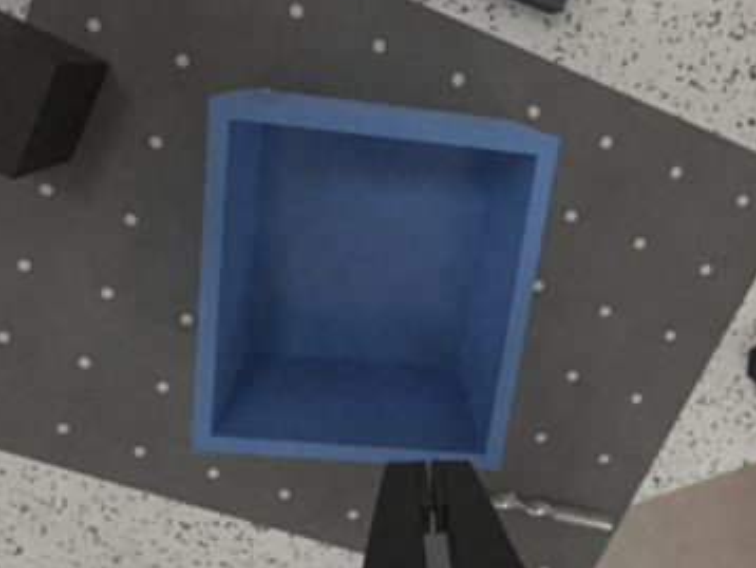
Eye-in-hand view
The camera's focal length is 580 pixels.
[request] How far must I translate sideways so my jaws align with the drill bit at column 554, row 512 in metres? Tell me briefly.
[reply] From here, 0.097 m to the right.
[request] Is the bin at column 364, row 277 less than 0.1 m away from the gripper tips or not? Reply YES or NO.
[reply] NO
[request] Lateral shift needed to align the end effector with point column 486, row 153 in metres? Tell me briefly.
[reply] Probably 0.047 m to the right.
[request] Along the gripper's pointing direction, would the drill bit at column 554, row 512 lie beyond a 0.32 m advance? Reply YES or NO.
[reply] NO
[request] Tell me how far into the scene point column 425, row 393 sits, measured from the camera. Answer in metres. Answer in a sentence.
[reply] It's about 0.316 m away.
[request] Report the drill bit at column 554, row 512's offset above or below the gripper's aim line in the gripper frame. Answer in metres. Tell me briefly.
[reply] Around 0.182 m down, I think.
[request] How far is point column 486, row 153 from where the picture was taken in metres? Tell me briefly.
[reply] Estimated at 0.320 m.
